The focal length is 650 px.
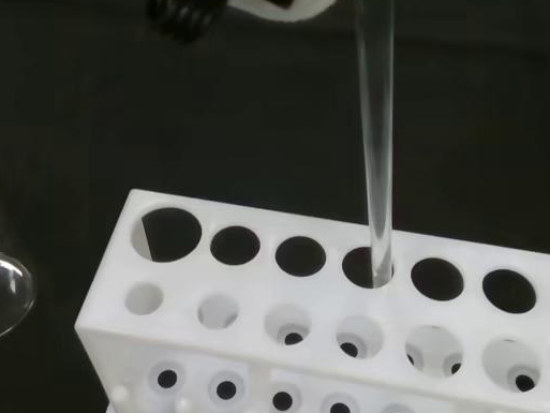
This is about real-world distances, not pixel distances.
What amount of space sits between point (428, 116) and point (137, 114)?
19.8cm

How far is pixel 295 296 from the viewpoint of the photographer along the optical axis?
0.868ft

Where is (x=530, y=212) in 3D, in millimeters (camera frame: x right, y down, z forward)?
(154, 4, 402)

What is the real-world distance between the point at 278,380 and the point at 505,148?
0.718 feet

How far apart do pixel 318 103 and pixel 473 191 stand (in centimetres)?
12.0

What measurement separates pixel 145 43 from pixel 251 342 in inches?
12.12

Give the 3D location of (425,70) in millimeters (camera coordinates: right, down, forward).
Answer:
(108, -99, 476)

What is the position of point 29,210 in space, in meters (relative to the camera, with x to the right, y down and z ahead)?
(-0.149, 0.003, 0.397)

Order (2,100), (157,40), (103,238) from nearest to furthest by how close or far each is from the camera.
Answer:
(103,238) → (2,100) → (157,40)

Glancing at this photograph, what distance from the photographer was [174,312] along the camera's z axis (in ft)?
0.852

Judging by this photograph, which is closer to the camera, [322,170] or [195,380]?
[195,380]

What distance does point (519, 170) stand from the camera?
422mm

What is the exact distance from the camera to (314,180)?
16.30 inches

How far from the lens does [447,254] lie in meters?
0.278

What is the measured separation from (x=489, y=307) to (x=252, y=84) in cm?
26.0

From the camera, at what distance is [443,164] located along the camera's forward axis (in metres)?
0.423

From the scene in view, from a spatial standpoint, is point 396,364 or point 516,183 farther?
point 516,183

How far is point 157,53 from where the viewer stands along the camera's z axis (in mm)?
483

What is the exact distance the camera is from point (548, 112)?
453 millimetres

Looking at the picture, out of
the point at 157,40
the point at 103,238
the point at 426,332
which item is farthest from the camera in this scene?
the point at 157,40

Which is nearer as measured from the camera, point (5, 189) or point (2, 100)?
point (5, 189)

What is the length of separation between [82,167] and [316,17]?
0.219 meters

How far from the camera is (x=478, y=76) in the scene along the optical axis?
473 mm
